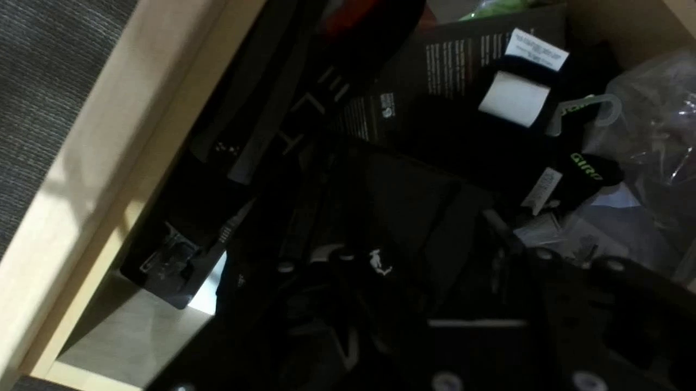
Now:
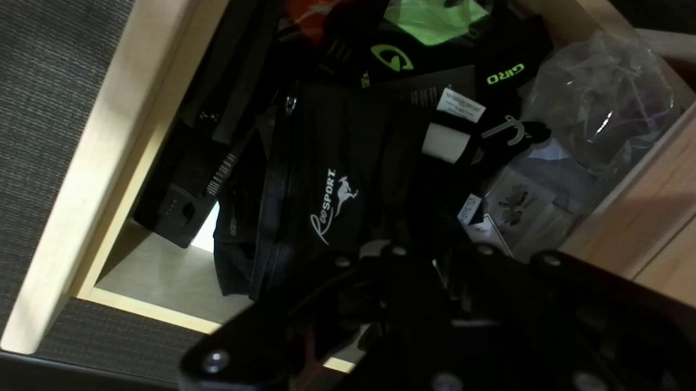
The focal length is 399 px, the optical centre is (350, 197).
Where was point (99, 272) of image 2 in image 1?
[64, 341]
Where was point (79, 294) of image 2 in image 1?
[34, 371]
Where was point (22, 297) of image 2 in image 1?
out of view
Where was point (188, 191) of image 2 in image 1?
[189, 238]
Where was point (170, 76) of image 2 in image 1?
[187, 79]
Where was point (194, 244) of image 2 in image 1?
[192, 305]
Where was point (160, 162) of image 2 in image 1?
[159, 201]
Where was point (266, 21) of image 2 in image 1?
[306, 27]
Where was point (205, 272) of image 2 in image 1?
hidden
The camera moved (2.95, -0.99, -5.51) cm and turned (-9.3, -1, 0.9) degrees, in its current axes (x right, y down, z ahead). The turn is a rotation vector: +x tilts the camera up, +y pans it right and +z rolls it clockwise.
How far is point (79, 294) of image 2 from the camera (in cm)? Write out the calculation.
Same point in image 1: (34, 371)
Lens distortion: small
With the camera's turn undone = (34, 371) rotated by (9.3, 1, -0.9) degrees = (64, 301)
Disparity in x = 64 − 79 = -15 px
Pixels from centre = 64 − 350 = -286 px
Depth = (focal length × move right − pixels from centre × move ahead) / disparity = (399 × 2.95 − (-286) × (-5.51)) / (-15) = (1177.05 − 1575.86) / (-15) = -398.81 / (-15) = 26.6 cm
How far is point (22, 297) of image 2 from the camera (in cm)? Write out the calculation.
Same point in image 1: out of view, so can't triangulate
Depth by eye ≈ 22.4 cm
